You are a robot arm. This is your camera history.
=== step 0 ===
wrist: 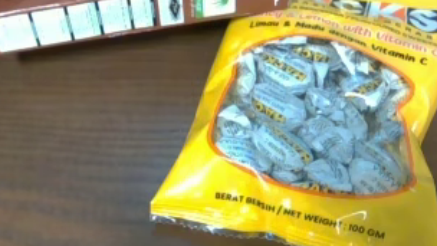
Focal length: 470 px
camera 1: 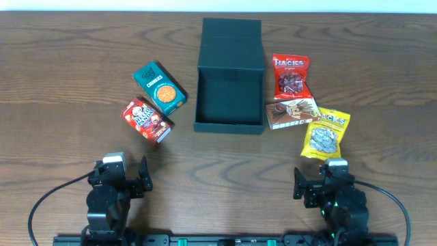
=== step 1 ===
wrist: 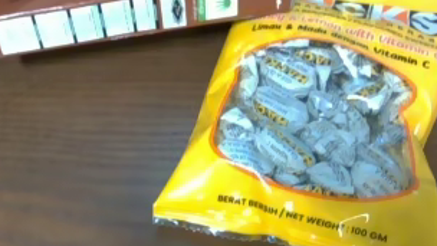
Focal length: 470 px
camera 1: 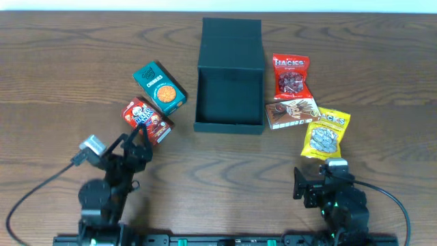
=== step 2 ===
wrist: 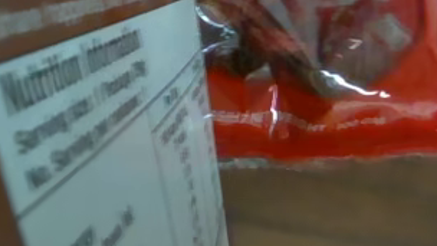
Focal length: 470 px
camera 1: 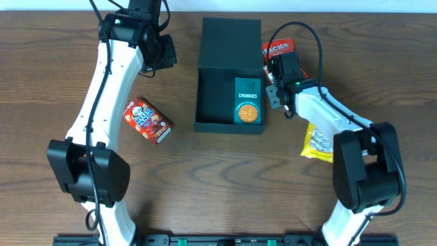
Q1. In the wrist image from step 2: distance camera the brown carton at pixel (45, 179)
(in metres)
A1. 0.032 m

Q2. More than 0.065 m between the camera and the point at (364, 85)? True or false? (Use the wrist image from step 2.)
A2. true

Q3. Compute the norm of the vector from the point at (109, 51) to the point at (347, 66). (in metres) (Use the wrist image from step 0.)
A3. 0.117 m

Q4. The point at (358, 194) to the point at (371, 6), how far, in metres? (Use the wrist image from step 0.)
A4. 0.112 m

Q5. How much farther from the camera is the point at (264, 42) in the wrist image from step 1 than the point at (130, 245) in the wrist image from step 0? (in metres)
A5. 0.034 m

